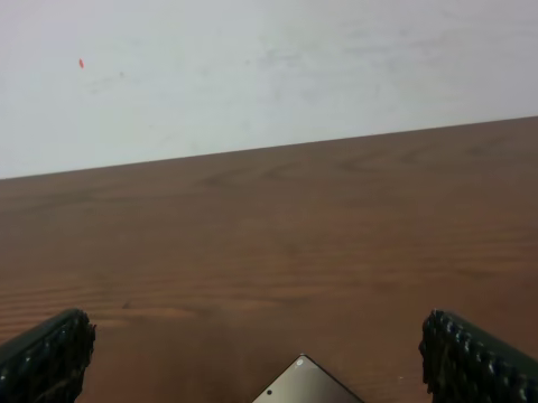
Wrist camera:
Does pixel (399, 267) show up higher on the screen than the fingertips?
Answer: Yes.
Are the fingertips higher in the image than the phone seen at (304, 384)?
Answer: Yes.
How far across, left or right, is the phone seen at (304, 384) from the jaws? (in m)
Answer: It's 0.030 m right.
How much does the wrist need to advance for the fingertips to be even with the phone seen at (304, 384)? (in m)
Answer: The phone seen at (304, 384): 0.093 m.
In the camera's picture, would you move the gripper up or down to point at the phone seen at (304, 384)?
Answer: Direction: down.
